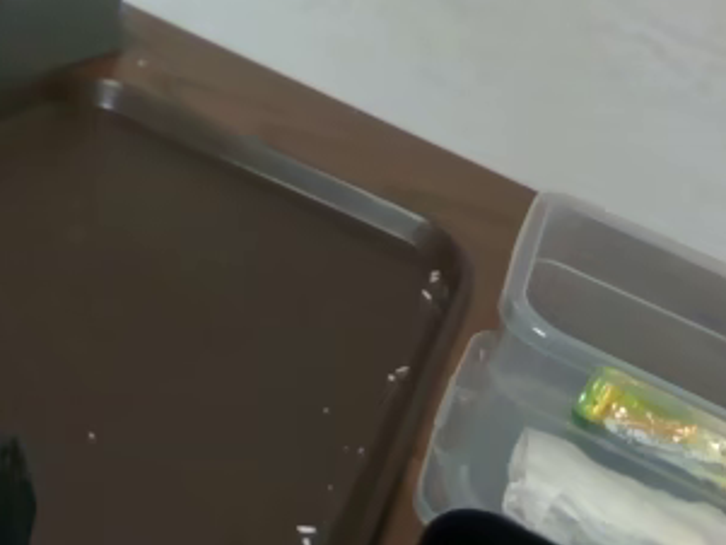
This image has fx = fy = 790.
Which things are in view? A dark tray with pale bits on it, clear plastic containers, a shiny green and gold wrapped item, a white bundle, and dark shapes at the edges.
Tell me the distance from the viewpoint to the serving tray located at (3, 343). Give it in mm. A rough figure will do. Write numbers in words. three hundred twenty-three millimetres
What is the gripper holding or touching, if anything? Nothing that can be seen.
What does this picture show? A dark tray with small pale crumbs sits on a brown surface beside clear plastic containers, near a pale wall or surface.
